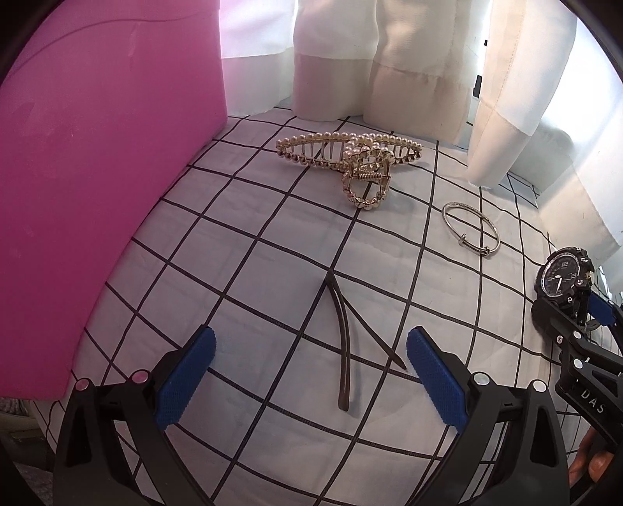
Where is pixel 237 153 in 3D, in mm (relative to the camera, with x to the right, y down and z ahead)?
(-63, -89, 179)

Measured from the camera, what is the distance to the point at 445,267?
13.4 cm

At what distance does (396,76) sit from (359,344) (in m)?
0.203

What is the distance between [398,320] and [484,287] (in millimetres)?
69

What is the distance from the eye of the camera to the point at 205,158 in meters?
0.178

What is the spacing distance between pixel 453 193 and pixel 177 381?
0.213 meters

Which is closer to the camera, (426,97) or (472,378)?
(472,378)

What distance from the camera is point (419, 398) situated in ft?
0.324

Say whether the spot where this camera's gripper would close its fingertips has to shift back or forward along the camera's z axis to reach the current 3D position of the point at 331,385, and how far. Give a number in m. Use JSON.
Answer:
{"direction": "back", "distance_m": 0.027}

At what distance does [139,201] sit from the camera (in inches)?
5.16

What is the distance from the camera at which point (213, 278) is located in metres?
0.128

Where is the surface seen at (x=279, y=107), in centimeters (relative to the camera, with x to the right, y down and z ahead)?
(-3.5, -16.5, 22.0)

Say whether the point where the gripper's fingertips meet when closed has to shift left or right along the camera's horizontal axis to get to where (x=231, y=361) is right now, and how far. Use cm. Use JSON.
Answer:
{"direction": "left", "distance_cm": 4.0}

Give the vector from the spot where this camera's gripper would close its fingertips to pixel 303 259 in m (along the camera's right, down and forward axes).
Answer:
(-0.005, -0.035, 0.004)

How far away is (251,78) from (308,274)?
0.647ft

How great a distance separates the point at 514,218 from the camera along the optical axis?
15.6 centimetres

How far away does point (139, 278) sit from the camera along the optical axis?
126mm

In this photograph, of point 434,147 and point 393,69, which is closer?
point 393,69

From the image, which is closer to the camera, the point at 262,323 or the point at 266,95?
the point at 262,323

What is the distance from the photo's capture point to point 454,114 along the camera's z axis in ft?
0.530

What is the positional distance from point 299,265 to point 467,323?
4.16 inches

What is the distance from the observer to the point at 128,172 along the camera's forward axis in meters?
0.110

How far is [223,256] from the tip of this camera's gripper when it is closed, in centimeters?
6.4

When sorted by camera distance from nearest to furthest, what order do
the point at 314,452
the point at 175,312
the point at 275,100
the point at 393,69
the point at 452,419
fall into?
the point at 452,419, the point at 314,452, the point at 175,312, the point at 393,69, the point at 275,100

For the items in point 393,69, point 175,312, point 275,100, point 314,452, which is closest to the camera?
point 314,452

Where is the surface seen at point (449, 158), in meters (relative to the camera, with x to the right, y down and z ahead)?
(0.129, -0.096, 0.185)

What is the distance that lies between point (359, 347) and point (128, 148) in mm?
174
